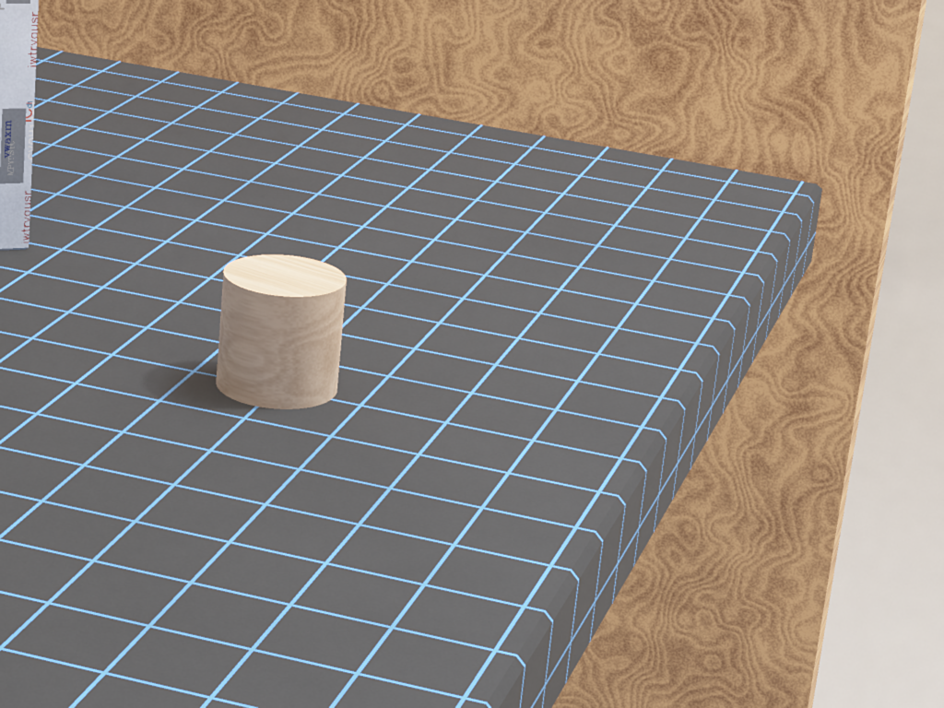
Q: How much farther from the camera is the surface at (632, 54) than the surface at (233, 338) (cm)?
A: 37.8
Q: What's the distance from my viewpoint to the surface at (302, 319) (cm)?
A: 65.2
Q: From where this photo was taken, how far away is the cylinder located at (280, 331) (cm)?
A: 65.2
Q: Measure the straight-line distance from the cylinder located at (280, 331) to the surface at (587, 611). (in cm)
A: 10.8
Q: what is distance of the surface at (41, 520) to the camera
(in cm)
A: 58.6
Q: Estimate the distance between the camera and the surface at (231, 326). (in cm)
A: 65.7
